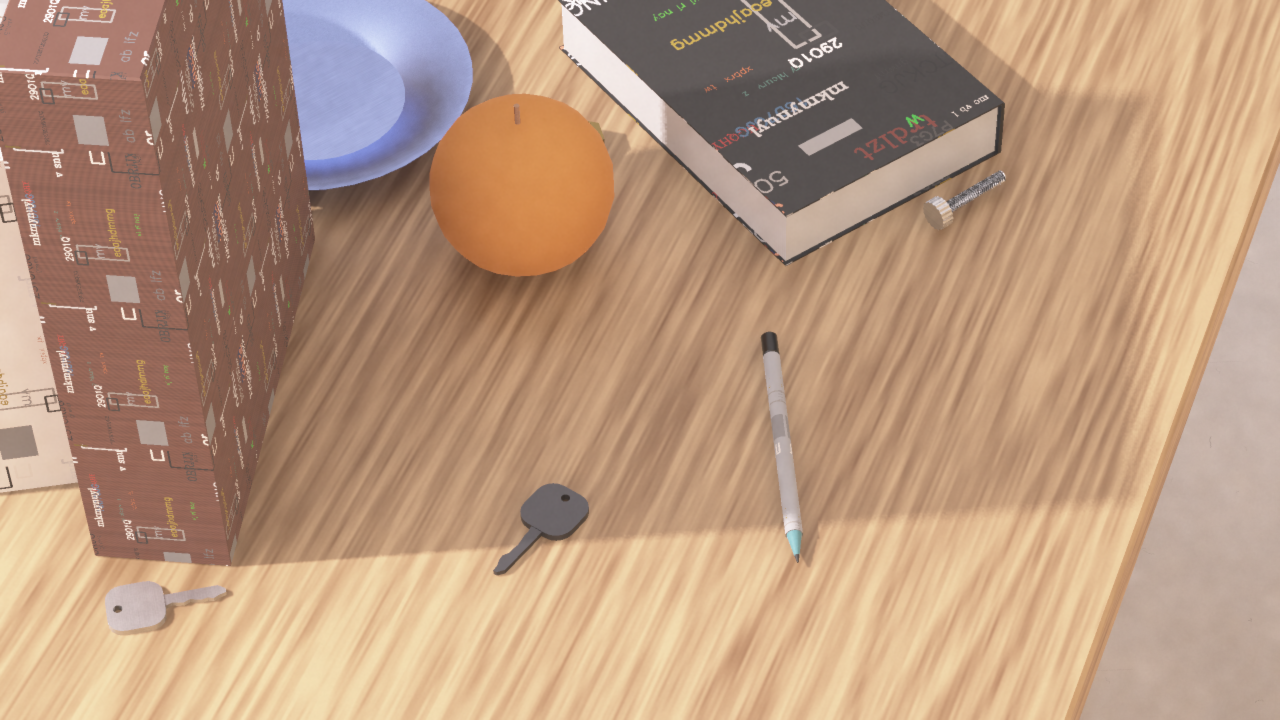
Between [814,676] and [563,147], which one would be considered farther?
[563,147]

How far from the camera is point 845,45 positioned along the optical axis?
1.51 m

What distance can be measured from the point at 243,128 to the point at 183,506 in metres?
0.16

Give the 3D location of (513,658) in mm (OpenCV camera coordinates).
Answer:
(-51, 121, 1314)

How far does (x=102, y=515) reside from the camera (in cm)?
133.4

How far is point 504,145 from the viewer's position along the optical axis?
1.41 meters

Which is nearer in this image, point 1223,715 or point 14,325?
point 14,325

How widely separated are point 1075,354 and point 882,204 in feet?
0.40

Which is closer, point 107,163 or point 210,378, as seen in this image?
point 107,163

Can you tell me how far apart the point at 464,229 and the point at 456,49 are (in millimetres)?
153

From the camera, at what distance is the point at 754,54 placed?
1511 mm

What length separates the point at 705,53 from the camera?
151.2 cm

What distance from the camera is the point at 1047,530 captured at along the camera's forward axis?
53.29 inches

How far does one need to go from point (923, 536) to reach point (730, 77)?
26.4cm

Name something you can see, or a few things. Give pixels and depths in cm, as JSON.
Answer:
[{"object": "pen", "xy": [782, 442], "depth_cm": 138.0}, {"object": "bolt", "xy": [944, 209], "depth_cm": 146.6}]

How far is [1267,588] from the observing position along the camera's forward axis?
2.19 metres

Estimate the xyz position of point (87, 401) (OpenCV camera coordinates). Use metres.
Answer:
(-0.219, 0.016, 1.282)

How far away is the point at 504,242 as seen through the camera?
1416 millimetres
